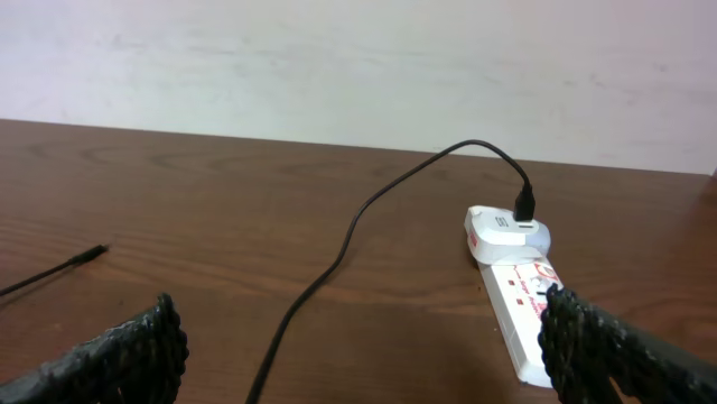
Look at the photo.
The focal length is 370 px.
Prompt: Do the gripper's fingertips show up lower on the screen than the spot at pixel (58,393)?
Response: no

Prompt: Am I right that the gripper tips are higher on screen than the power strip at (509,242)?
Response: no

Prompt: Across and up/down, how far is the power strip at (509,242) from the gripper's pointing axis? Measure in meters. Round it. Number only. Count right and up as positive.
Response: 0.14, -0.10

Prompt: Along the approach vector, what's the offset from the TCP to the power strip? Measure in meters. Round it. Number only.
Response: 0.21

